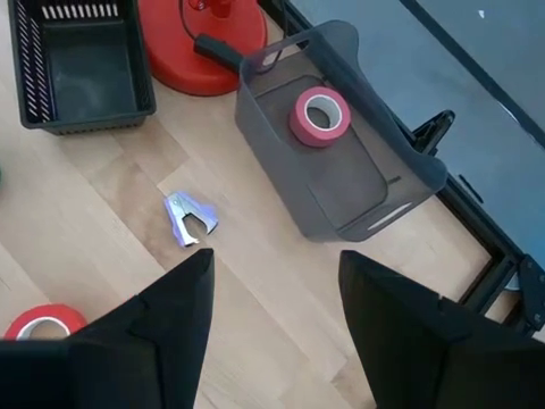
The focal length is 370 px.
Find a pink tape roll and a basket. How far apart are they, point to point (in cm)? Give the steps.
Pink tape roll: at (321, 98), depth ≈ 40.5 cm
Basket: at (80, 56), depth ≈ 38.9 cm
Difference in the image plane ≈ 26.2 cm
Depth difference = 40.5 - 38.9 = 1.6 cm
Total distance = sqrt(difference in the image plane^2 + depth difference^2) = sqrt(26.2^2 + 1.6^2) = 26.2 cm
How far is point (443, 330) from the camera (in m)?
0.062
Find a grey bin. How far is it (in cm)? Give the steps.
Pixel: (352, 183)
Edge pixels: (267, 173), (380, 99)
Apparent size = sqrt((380 - 267)^2 + (173 - 99)^2) = 135 px
Actual size ≈ 15.0 cm
Depth = focal length * actual size / apparent size = 370 * 15.0 / 135 = 41.1 cm
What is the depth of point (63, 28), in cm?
39.1
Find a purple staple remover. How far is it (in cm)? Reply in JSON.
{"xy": [183, 206], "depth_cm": 36.1}
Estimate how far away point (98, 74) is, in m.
0.388
